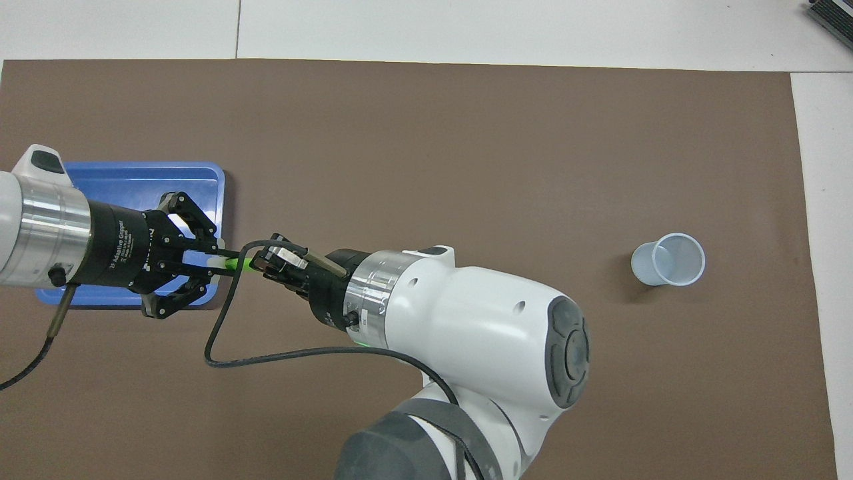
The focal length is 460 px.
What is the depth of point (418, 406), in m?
0.32
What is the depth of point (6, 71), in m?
0.93
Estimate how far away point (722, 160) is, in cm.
91.1
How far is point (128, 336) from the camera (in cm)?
84.8
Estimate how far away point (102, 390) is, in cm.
82.4
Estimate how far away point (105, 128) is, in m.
0.91
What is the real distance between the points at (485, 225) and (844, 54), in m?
0.83
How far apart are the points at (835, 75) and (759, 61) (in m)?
0.16
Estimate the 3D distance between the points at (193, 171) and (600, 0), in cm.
89.8
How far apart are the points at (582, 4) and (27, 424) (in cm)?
134.2
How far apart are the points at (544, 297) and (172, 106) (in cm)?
90.1
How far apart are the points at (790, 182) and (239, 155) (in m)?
1.08
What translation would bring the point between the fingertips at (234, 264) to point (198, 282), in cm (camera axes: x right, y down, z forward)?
-1.9, 1.7, -5.0
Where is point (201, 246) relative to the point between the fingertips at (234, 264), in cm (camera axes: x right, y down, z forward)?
-1.4, -2.3, -5.4
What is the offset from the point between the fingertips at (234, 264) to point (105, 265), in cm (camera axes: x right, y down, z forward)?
-4.7, -0.7, -15.7
